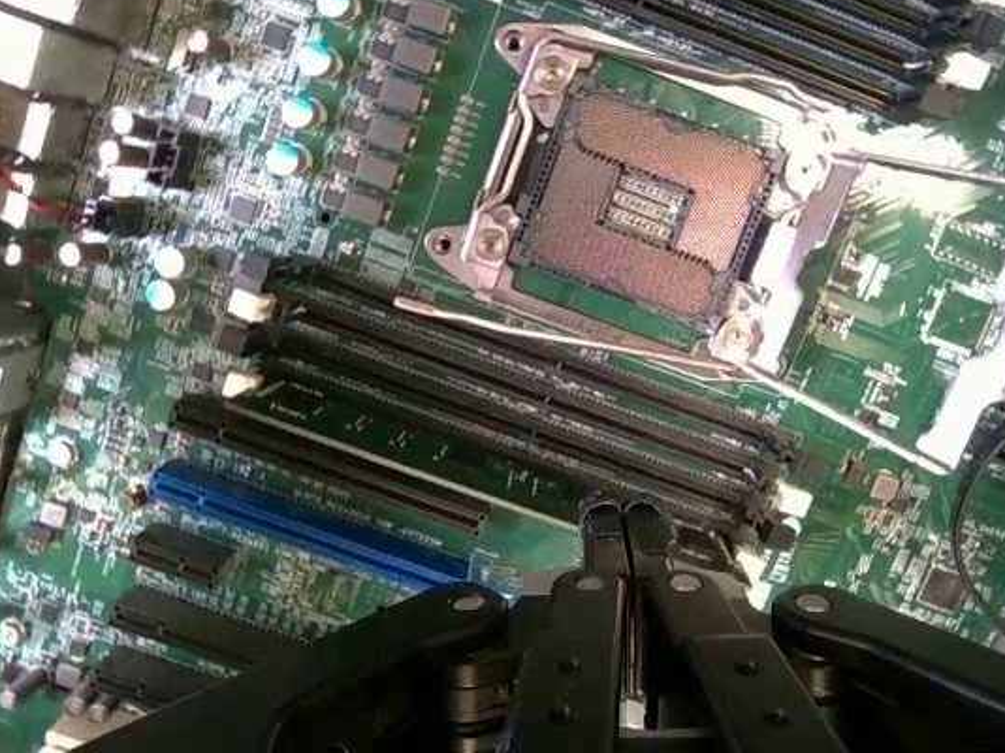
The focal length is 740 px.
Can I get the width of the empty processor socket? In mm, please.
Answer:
Approximately 60 mm.
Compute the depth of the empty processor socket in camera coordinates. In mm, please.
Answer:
Approximately 196 mm.
